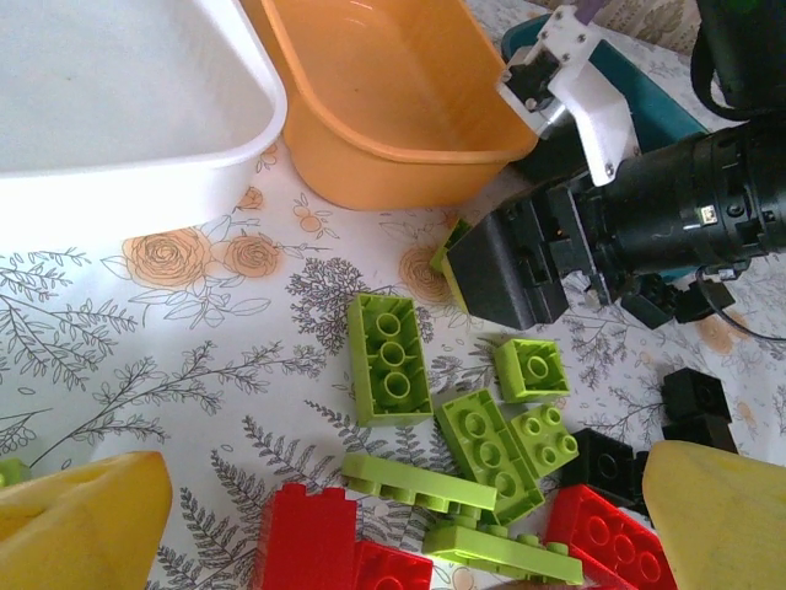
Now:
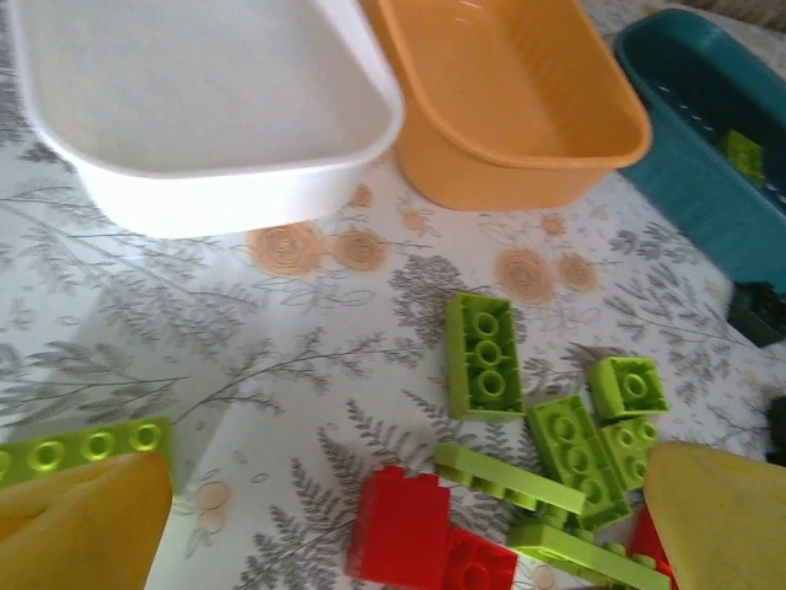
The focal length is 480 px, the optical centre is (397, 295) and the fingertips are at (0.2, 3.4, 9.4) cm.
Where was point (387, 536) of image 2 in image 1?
[289, 562]
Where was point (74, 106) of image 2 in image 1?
out of view
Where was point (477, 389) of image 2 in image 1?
[383, 392]
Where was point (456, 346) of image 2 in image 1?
[358, 349]
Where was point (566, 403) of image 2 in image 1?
[475, 398]
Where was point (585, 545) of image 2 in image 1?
[499, 540]
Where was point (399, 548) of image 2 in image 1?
[303, 573]
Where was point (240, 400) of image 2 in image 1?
[115, 429]
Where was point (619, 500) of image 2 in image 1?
[532, 490]
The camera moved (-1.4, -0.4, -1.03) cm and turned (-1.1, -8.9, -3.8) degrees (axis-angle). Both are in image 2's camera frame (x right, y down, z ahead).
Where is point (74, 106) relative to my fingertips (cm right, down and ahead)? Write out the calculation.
In image 1: out of view, so can't triangulate
Estimated depth: about 25.0 cm
Right of the camera: about -17.1 cm
Down from the camera: about -10.0 cm
Offset = (right, down, depth) - fingertips = (-17.1, -10.0, 25.0) - (0.2, 3.4, 9.4) = (-17.3, -13.4, 15.6) cm
Between the fingers? no
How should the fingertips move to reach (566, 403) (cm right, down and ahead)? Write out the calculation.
In image 1: (475, 398)
Lens distortion: small, but there's too little parallax to triangulate reliably
Estimated depth: about 26.0 cm
Right of the camera = (x - centre x) * depth / focal length = (566 - 397) * 26.0 / 480 = 9.2 cm
Down from the camera = (y - centre y) * depth / focal length = (403 - 295) * 26.0 / 480 = 5.8 cm
Offset = (right, down, depth) - fingertips = (9.2, 5.8, 26.0) - (0.2, 3.4, 9.4) = (9.0, 2.4, 16.6) cm
Between the fingers? no
